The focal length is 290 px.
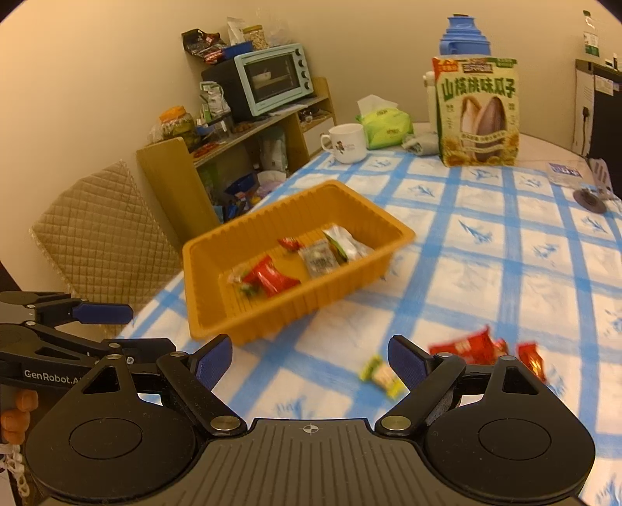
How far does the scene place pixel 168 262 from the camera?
1.032 m

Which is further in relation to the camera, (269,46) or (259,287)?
(269,46)

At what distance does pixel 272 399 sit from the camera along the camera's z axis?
0.276 meters

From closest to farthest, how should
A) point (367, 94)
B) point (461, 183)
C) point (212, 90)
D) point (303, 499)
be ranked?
point (303, 499)
point (461, 183)
point (212, 90)
point (367, 94)

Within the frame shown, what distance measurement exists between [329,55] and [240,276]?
1306mm

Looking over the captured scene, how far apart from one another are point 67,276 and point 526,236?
117.7 cm

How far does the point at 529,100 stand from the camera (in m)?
0.771

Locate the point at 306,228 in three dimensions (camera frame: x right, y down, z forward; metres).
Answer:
(-0.006, -0.067, 0.472)

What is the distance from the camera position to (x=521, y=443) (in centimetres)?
4.1

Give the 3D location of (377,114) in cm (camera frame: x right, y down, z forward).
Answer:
(17.5, -40.5, 67.1)

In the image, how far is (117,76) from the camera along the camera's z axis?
79.1 cm

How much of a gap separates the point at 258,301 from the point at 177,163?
2.429ft

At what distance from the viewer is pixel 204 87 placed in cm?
105.2

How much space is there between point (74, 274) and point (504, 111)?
125.5 centimetres

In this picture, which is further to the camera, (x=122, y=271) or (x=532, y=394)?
(x=122, y=271)

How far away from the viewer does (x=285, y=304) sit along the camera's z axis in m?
0.307

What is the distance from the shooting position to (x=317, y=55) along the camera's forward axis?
1174 millimetres
